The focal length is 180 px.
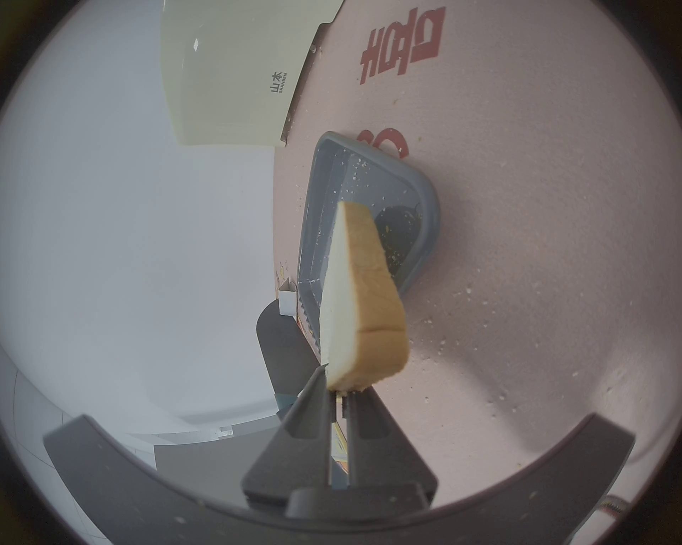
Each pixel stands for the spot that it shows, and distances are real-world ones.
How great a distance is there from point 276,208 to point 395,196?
13.16 inches

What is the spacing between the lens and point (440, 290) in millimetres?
63

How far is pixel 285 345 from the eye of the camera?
0.785ft

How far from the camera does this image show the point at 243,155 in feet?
0.992

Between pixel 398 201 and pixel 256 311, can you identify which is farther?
pixel 256 311

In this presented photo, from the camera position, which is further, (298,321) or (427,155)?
(298,321)

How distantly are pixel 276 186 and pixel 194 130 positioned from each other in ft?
0.610

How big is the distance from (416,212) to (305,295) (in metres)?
0.153

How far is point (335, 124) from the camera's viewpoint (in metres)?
0.110

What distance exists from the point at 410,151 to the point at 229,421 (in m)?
1.709

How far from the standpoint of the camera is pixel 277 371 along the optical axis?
0.675 ft

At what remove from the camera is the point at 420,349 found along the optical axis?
2.96 inches

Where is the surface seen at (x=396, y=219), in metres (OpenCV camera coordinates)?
(0.024, -0.023, 0.076)

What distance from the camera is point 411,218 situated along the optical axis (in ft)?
0.223

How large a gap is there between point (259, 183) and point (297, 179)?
0.207 metres

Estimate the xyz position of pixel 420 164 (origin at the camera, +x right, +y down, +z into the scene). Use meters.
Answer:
(0.031, -0.042, 0.062)

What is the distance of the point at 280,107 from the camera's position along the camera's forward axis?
0.555ft

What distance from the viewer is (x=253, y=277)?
48.1 centimetres

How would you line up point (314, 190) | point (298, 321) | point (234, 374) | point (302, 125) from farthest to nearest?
point (234, 374), point (298, 321), point (302, 125), point (314, 190)

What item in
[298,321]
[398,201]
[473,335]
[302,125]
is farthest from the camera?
[298,321]

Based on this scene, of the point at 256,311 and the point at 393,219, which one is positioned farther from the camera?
the point at 256,311

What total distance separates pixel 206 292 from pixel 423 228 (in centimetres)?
55.5

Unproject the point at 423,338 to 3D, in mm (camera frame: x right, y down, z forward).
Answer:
(36, 28, 73)
